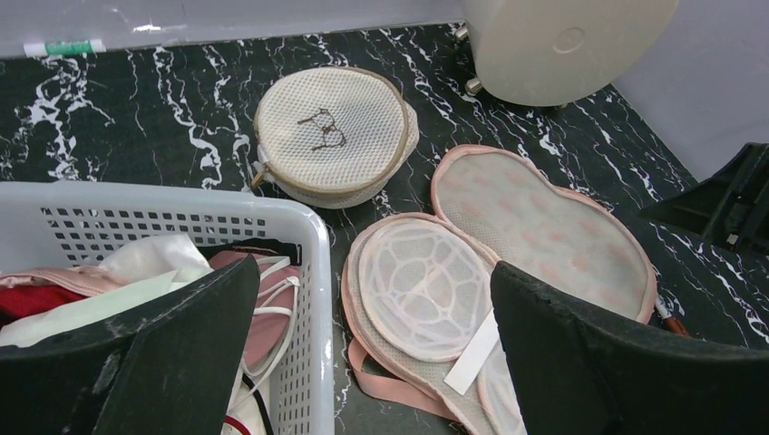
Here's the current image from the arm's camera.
Estimate the camera's range to the white basket at (68,219). Roughly is fine. -> 30 cm.
Distance, please: fingertips to the red garment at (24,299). Roughly is fine. -> 26 cm.
How far left or right should I steer the arm to line up with the white basket at (68,219)? Roughly is fine. -> 23 cm to the left.
